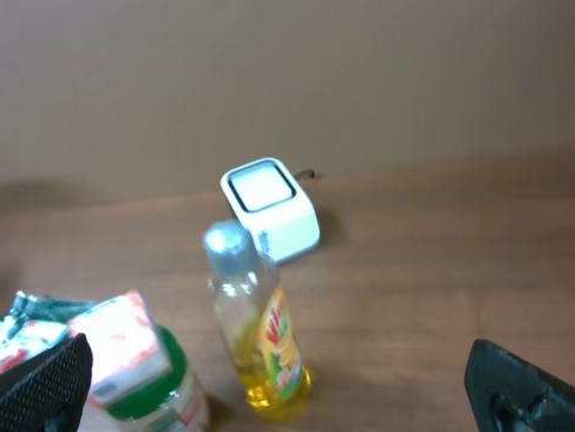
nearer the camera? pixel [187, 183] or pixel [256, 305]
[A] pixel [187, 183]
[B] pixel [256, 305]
[B] pixel [256, 305]
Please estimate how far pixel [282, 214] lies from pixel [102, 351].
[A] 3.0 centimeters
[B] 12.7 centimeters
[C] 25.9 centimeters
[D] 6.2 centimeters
[C] 25.9 centimeters
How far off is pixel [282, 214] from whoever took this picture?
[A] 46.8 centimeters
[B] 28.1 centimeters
[A] 46.8 centimeters
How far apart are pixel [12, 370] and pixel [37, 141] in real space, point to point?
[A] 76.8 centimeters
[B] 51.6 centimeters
[A] 76.8 centimeters
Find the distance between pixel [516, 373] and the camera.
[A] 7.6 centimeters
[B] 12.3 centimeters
[A] 7.6 centimeters
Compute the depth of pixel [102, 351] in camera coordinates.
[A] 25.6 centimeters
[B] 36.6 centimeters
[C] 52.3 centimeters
[A] 25.6 centimeters
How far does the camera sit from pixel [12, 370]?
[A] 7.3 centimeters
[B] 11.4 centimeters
[A] 7.3 centimeters
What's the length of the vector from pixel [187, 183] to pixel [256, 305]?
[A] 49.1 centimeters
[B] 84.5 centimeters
[A] 49.1 centimeters
